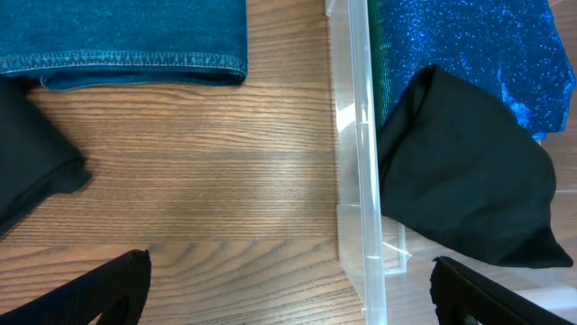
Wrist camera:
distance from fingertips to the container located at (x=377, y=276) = 10.1 cm
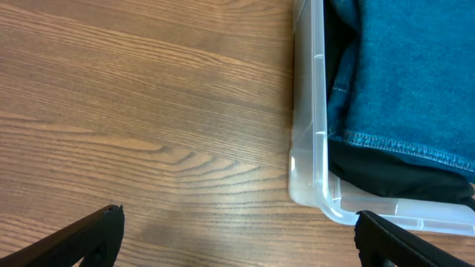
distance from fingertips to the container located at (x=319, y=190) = 14.1 cm
